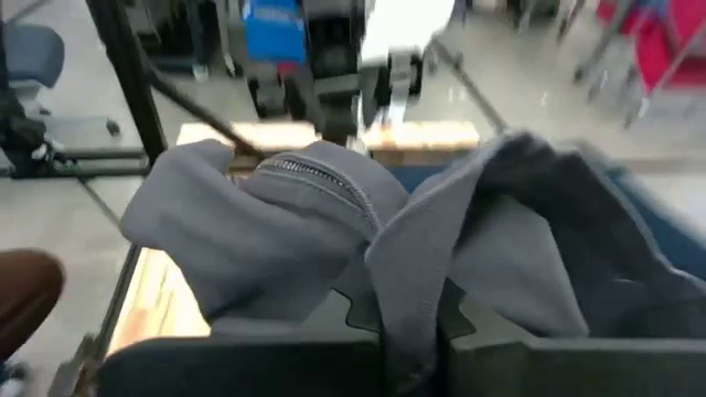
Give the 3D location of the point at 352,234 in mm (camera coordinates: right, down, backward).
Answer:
(-1, 12, -123)

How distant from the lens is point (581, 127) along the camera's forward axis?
8.311 feet

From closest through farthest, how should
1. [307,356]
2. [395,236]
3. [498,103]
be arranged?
[307,356], [395,236], [498,103]

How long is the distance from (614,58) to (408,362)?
12.102 feet

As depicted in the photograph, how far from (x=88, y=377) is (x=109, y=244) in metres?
1.196

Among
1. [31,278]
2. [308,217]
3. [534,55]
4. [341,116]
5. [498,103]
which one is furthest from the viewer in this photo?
[534,55]

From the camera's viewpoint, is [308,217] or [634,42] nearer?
[308,217]

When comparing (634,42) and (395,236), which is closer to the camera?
(395,236)

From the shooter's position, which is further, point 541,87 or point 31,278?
point 541,87

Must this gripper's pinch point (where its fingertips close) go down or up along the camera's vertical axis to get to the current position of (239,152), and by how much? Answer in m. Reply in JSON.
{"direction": "up", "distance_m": 0.120}

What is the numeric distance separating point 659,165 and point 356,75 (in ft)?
9.017

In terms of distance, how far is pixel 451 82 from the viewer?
9.267 feet

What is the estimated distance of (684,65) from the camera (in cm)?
239.1

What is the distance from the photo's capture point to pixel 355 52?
390 millimetres

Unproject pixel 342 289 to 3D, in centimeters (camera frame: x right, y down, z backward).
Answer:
(-0.3, 1.9, -7.5)

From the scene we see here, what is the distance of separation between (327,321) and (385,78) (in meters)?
0.368

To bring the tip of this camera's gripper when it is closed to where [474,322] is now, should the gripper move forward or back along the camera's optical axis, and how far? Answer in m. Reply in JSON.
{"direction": "back", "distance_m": 0.046}

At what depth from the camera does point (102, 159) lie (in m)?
0.748

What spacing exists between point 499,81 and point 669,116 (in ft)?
4.376

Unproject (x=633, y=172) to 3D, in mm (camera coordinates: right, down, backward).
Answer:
(1747, -173, -2206)

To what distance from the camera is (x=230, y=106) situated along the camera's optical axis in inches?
87.39

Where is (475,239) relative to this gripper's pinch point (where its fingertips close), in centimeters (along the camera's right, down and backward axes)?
(3.1, -0.5, -1.2)

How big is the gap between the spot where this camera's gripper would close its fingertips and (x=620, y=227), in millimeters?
90

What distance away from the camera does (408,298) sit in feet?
0.233

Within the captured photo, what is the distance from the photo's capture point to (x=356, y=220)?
4.84 inches

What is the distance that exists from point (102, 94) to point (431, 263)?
2680 mm

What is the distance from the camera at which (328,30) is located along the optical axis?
383mm
